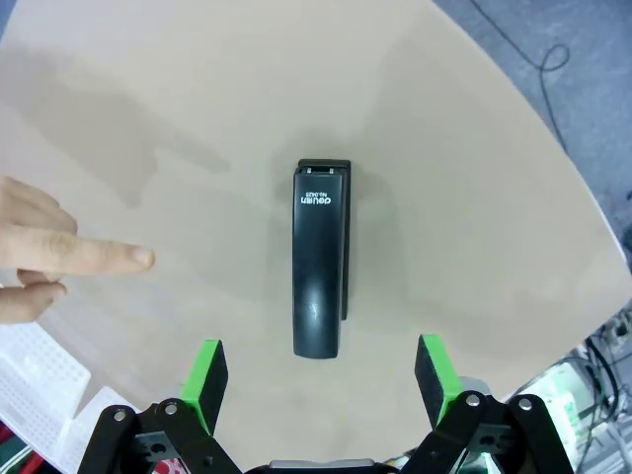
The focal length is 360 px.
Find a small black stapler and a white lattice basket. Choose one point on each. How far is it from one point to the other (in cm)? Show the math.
Small black stapler: pixel (321, 261), depth ~ 20.2 cm
White lattice basket: pixel (35, 396), depth ~ 45.8 cm
Offset in the image plane ~ 57.3 cm
Depth offset = 45.8 - 20.2 = 25.6 cm
Total distance = sqrt(offset in the image plane**2 + depth offset**2) = sqrt(57.3**2 + 25.6**2) = 62.8 cm
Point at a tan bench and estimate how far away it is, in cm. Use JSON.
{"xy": [198, 100], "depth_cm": 21.2}
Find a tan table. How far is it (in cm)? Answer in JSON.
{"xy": [475, 148], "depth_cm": 20.3}
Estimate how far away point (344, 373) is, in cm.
29.8
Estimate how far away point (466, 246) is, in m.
0.23
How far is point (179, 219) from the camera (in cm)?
25.3
